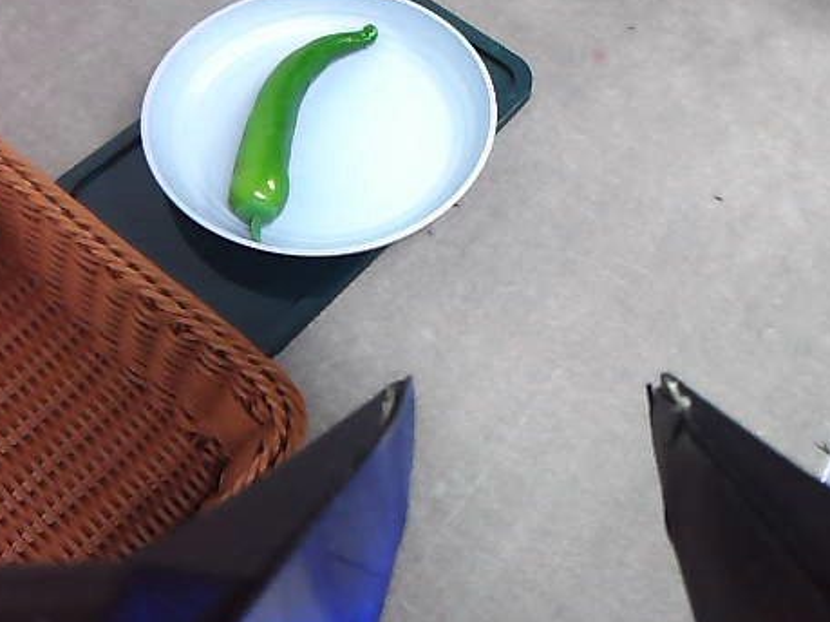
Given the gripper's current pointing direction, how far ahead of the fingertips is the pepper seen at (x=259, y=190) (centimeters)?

Close to 30.9 centimeters.

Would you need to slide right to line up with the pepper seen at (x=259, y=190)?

no

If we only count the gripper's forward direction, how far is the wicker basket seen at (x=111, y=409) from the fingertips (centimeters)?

22.6 centimeters ahead.

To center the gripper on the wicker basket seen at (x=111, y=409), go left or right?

That's left.

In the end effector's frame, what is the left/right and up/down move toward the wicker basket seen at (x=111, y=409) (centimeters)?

You'd move 20.3 centimeters to the left and 14.3 centimeters down.

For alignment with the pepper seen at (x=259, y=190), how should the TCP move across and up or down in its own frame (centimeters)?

The in-plane displacement from the gripper axis to the pepper seen at (x=259, y=190) amounts to 14.9 centimeters to the left and 5.9 centimeters down.

